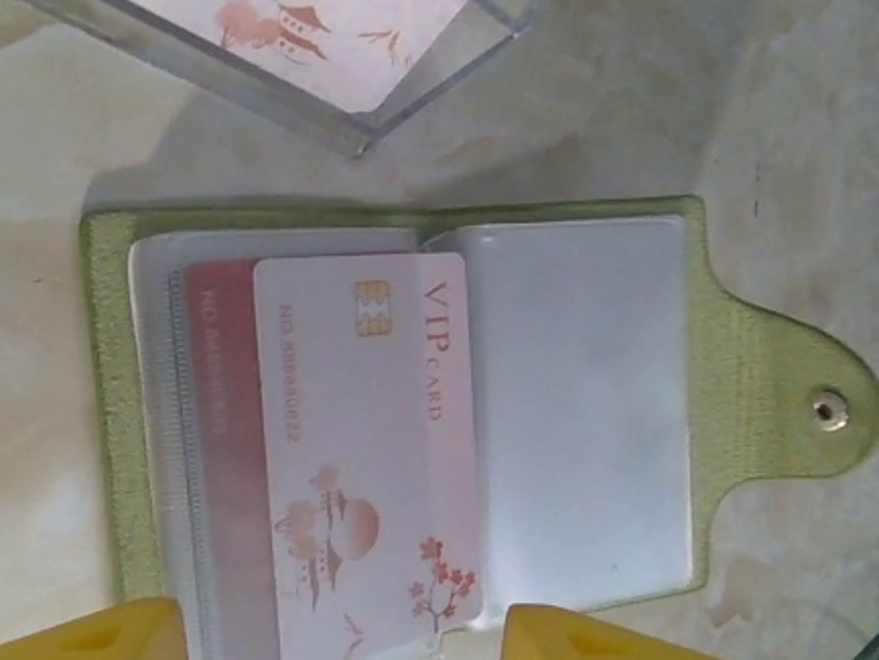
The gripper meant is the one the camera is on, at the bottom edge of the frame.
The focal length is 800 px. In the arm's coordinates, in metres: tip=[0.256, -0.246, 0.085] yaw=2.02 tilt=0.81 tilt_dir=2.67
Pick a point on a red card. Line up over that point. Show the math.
Red card: pixel (218, 466)
Where the gripper would land: (102, 532)
Offset right in the picture ~ 0.018 m
Offset up in the picture ~ 0.012 m
Picture right, in the arm's axes = (cos(yaw), sin(yaw)) = (cos(2.02), sin(2.02)) = (-0.434, 0.901)
Picture up, in the arm's axes = (-sin(yaw), cos(yaw)) = (-0.901, -0.434)
Move = offset right * picture right + offset up * picture up = 0.018 * (-0.434, 0.901) + 0.012 * (-0.901, -0.434) = (-0.019, 0.011) m
New position = tip + move = (0.256, -0.246) + (-0.019, 0.011) = (0.237, -0.235) m
Distance to move = sqrt((-0.019)**2 + 0.011**2) = 0.022 m
Lined up already (within 0.02 m)? 0.022 >= 0.02, so no
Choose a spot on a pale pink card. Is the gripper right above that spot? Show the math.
Pale pink card: pixel (362, 466)
Where the gripper would land: (102, 532)
Offset right in the picture ~ 0.051 m
Offset up in the picture ~ 0.010 m
Picture right, in the arm's axes = (cos(yaw), sin(yaw)) = (cos(2.02), sin(2.02)) = (-0.434, 0.901)
Picture up, in the arm's axes = (-sin(yaw), cos(yaw)) = (-0.901, -0.434)
Move = offset right * picture right + offset up * picture up = 0.051 * (-0.434, 0.901) + 0.010 * (-0.901, -0.434) = (-0.031, 0.042) m
New position = tip + move = (0.256, -0.246) + (-0.031, 0.042) = (0.225, -0.204) m
Distance to move = sqrt((-0.031)**2 + 0.042**2) = 0.052 m
Lined up (within 0.02 m)? 0.052 >= 0.02, so no
